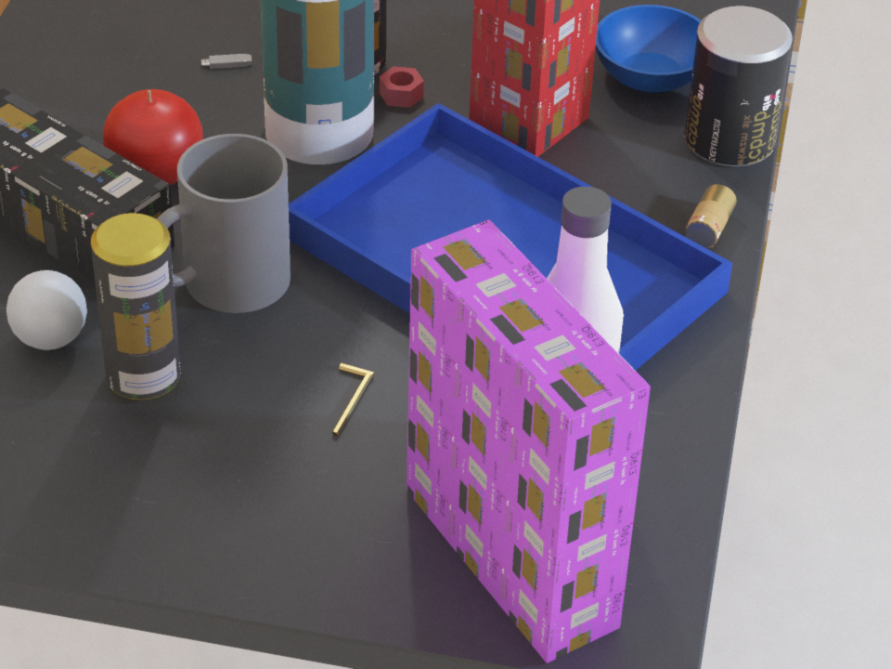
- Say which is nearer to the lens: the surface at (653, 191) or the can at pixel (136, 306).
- The can at pixel (136, 306).
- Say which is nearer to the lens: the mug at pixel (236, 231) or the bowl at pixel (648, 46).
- The mug.
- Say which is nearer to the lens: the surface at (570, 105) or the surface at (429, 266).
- The surface at (429, 266).
